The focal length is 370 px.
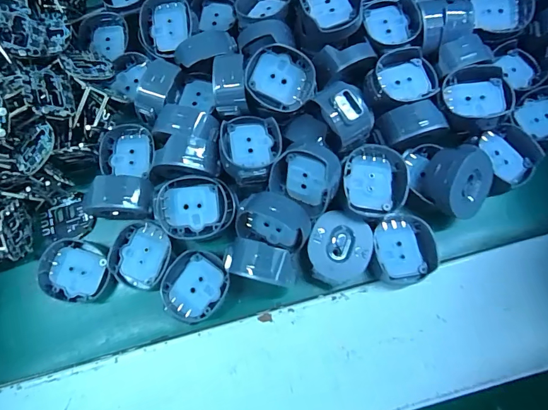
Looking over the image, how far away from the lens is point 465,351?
0.16 meters

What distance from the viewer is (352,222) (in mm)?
155

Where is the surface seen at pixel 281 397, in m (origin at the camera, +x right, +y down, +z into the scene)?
(0.002, 0.076, 0.153)

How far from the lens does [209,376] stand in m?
0.15

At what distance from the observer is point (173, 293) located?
151mm

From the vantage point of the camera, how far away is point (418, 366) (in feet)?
0.53

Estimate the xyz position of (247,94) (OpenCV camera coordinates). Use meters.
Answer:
(-0.011, -0.046, 0.149)

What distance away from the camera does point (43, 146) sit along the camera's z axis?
5.43 inches

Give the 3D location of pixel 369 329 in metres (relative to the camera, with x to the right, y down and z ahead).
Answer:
(0.038, 0.051, 0.161)

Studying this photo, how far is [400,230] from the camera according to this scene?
162 millimetres

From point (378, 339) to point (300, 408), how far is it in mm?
41

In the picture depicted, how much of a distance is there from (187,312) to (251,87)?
0.10 metres

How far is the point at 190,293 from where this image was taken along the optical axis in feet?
0.50

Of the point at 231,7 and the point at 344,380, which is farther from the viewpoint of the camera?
the point at 231,7

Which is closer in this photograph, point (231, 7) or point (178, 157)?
point (178, 157)

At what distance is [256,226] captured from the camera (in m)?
0.15

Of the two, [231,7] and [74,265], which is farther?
[231,7]

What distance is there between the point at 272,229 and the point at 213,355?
0.188 feet

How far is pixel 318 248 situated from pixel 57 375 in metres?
0.12

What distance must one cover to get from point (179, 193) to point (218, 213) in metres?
0.02
